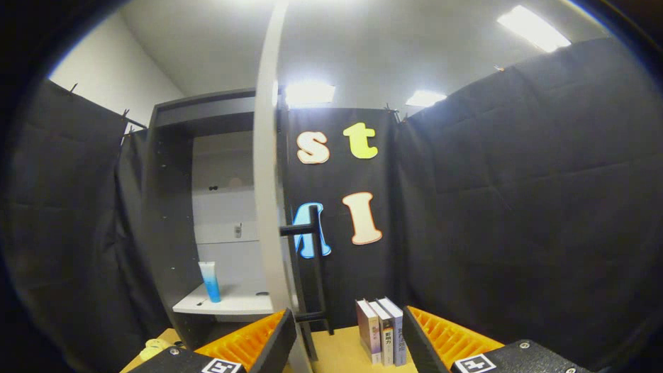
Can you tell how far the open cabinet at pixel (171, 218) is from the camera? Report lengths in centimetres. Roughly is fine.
59 cm
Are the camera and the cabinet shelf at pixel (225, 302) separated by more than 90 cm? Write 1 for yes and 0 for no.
0
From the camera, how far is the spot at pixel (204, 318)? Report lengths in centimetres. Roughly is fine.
60 cm
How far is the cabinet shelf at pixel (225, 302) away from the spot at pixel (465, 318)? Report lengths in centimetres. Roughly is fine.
100 cm
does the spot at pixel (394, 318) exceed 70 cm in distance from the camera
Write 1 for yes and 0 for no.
0
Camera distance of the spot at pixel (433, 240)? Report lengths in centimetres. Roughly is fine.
107 cm
